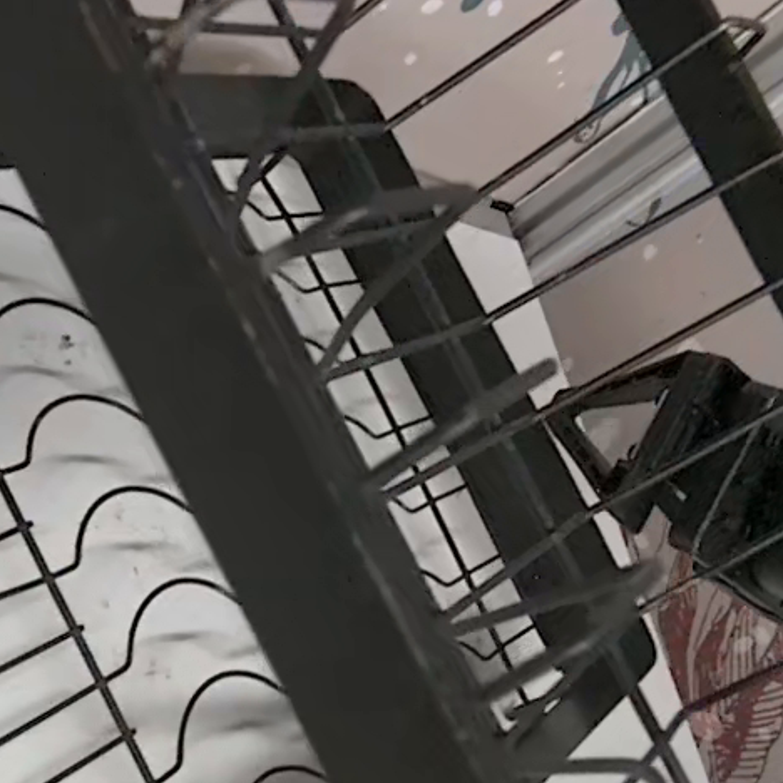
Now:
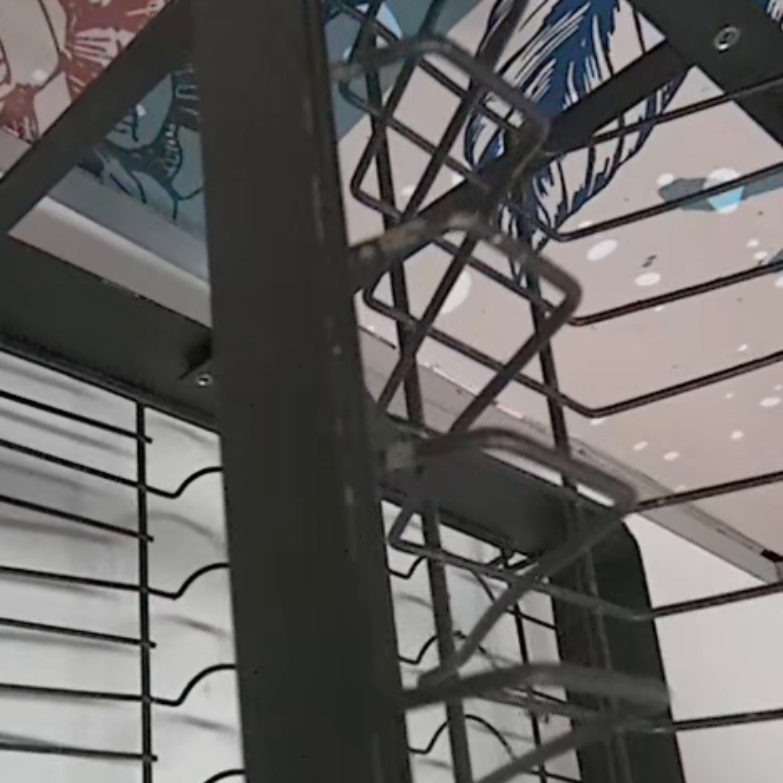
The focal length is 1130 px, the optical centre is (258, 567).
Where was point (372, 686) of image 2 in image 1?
moved
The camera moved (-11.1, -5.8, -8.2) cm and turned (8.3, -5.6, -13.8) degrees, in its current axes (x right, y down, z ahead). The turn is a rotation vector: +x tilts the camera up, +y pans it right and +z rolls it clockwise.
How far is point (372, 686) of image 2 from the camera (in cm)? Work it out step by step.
In image 1: it moved, so can't triangulate
Depth by eye ≈ 10.6 cm
